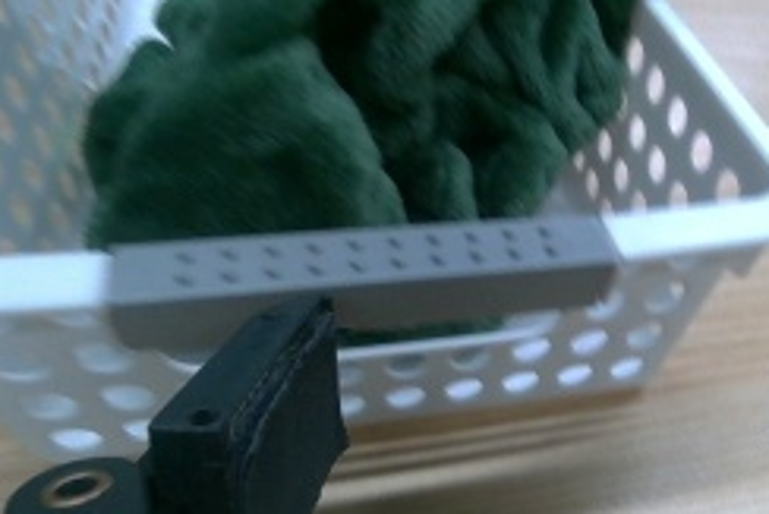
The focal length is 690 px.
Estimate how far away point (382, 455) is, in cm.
16.9
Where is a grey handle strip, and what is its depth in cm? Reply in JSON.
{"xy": [357, 282], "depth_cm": 10.7}
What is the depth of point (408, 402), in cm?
16.3
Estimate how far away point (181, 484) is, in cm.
6.5
